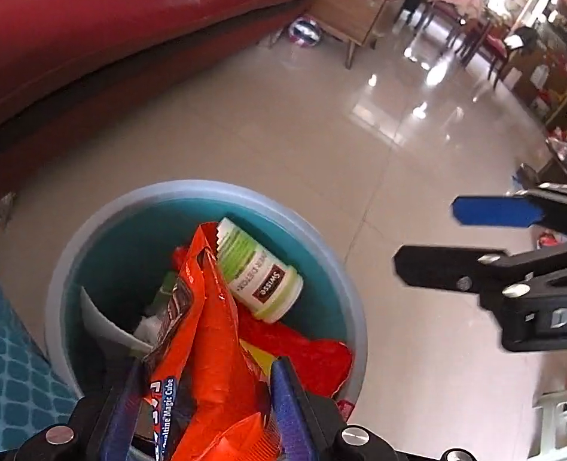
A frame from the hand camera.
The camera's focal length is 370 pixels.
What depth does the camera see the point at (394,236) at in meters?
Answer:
1.045
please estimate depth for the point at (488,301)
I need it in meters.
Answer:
0.110
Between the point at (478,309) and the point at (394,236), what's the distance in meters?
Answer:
0.374
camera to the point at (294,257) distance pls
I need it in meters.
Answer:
0.319
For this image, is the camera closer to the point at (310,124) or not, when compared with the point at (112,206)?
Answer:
no
